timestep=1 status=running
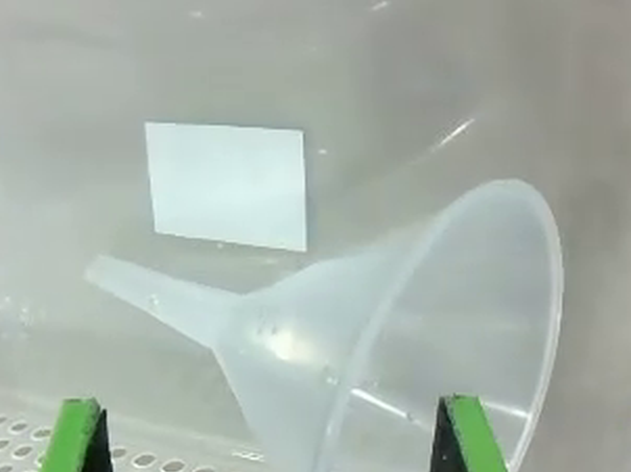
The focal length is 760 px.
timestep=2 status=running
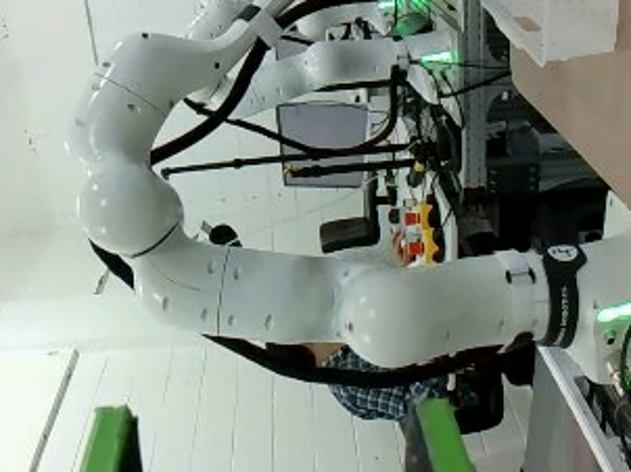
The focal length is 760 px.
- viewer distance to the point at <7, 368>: 363.7 cm
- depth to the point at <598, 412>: 100.2 cm
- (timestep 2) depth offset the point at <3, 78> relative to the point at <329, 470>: 149.7 cm
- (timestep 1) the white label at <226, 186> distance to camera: 22.0 cm
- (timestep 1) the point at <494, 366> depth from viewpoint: 19.8 cm
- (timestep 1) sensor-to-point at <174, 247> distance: 23.5 cm
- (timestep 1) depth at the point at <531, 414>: 19.9 cm
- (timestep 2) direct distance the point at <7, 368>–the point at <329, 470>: 180.0 cm
